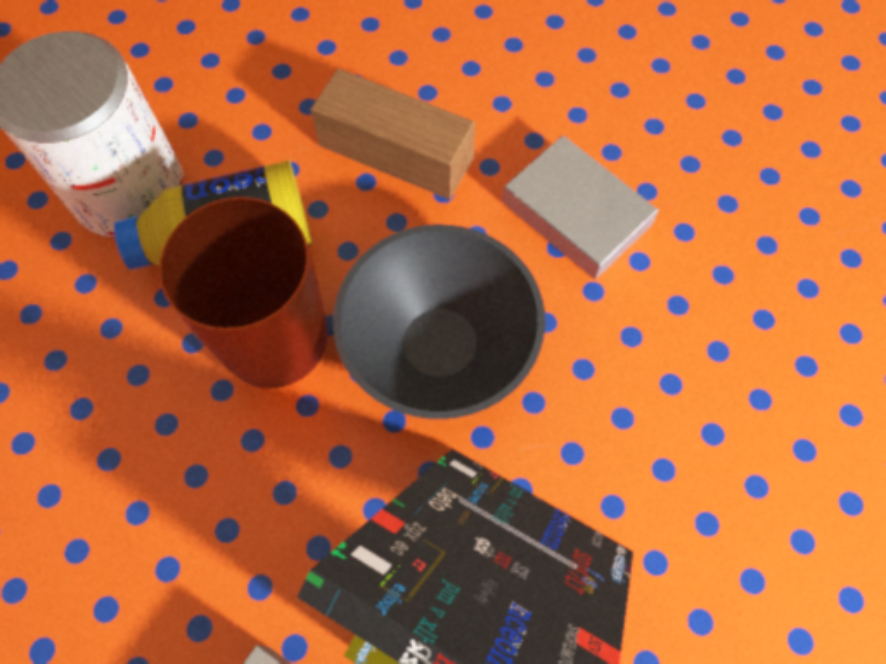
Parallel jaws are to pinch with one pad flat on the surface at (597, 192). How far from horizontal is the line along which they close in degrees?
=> 90
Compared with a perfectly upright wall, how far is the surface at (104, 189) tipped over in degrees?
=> 0
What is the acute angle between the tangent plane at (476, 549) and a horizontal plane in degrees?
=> 59
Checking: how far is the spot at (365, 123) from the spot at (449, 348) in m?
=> 0.15
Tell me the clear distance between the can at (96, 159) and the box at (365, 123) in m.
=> 0.09
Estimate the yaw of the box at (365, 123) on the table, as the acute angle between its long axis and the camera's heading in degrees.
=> 63
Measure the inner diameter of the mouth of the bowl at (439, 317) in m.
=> 0.11
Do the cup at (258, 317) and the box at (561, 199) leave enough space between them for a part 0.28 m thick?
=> No.
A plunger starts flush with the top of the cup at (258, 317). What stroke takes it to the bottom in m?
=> 0.10
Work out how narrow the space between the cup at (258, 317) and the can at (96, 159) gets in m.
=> 0.07
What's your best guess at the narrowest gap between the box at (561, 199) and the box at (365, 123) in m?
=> 0.03
